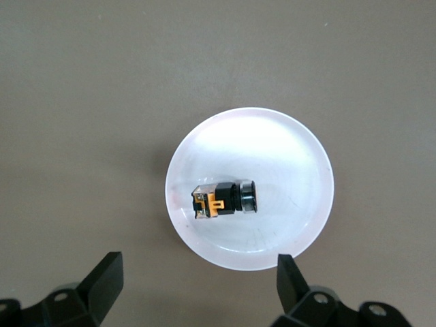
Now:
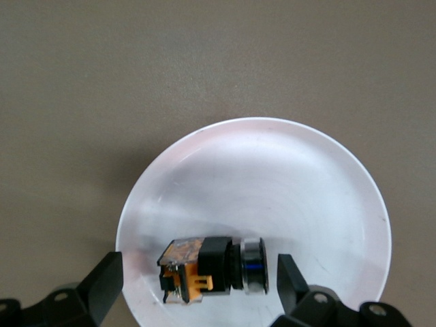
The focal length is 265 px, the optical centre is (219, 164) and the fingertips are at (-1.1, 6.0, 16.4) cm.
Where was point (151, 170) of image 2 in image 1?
[185, 142]
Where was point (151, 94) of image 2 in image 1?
[184, 94]
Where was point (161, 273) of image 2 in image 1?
[193, 200]
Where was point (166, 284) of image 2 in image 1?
[196, 206]
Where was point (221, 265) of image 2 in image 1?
[229, 194]
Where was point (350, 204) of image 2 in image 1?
[310, 162]
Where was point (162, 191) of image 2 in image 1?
[191, 154]
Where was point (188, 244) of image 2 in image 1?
[208, 186]
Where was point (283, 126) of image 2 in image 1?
[266, 112]
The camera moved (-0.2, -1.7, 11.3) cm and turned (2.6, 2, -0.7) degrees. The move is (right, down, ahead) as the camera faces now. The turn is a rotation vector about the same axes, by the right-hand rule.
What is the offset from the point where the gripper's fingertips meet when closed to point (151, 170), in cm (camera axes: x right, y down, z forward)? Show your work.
Same point in image 1: (185, 142)
Lens distortion: small
Corrected for the turn = (185, 142) rotated by (-2.6, -2, 0.7) degrees = (176, 154)
Shift in x = 176 - 151 = 25 px
Pixels from centre = 176 - 219 = -43 px
Depth = (focal length * move right - pixels from centre * move ahead) / shift = (265 * (-0.2) - (-43) * 11.3) / 25 = (-53 - (-485.9)) / 25 = 432.9 / 25 = 17.3 cm
Right of the camera = (x - centre x) * depth / focal length = (151 - 219) * 17.3 / 265 = -4.4 cm
Down from the camera = (y - centre y) * depth / focal length = (170 - 164) * 17.3 / 265 = 0.4 cm
Offset = (right, down, depth) - fingertips = (-4.4, 0.4, 17.3) - (-1.1, 6.0, 16.4) = (-3.3, -5.6, 0.9) cm
If I closed now, would that point be between the fingertips? no
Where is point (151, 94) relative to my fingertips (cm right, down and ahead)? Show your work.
Same point in image 1: (184, 94)
Lens distortion: small
Corrected for the turn = (184, 94) rotated by (-2.6, -2, 0.7) degrees = (176, 106)
Shift in x = 176 - 151 = 25 px
Pixels from centre = 176 - 219 = -43 px
Depth = (focal length * move right - pixels from centre * move ahead) / shift = (265 * (-0.2) - (-43) * 11.3) / 25 = (-53 - (-485.9)) / 25 = 432.9 / 25 = 17.3 cm
Right of the camera = (x - centre x) * depth / focal length = (151 - 219) * 17.3 / 265 = -4.4 cm
Down from the camera = (y - centre y) * depth / focal length = (94 - 164) * 17.3 / 265 = -4.6 cm
Offset = (right, down, depth) - fingertips = (-4.4, -4.6, 17.3) - (-1.1, 6.0, 16.4) = (-3.3, -10.6, 0.9) cm
If I closed now, would that point be between the fingertips? no
